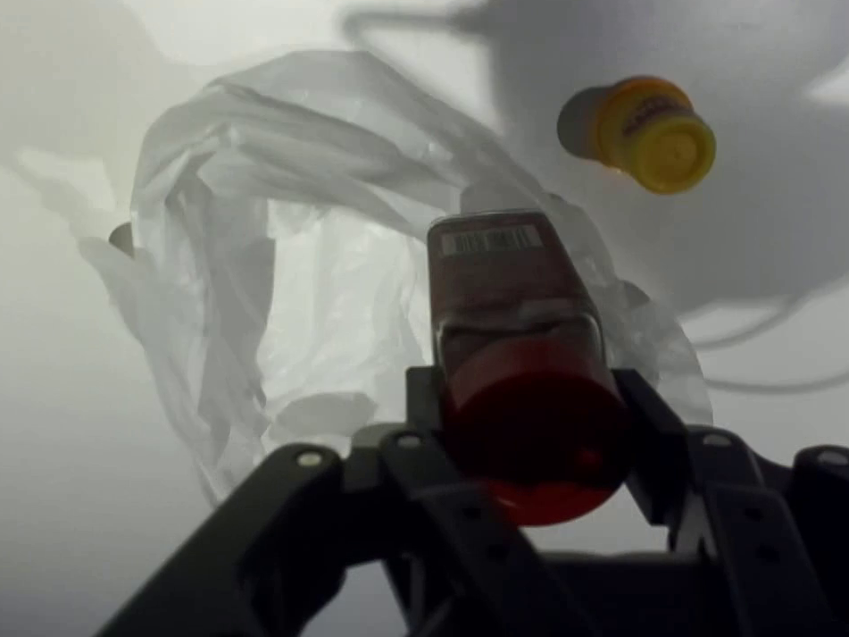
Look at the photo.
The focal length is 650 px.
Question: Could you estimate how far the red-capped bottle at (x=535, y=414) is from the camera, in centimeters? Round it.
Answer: about 14 centimeters

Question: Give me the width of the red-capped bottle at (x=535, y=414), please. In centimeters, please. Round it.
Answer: about 4 centimeters

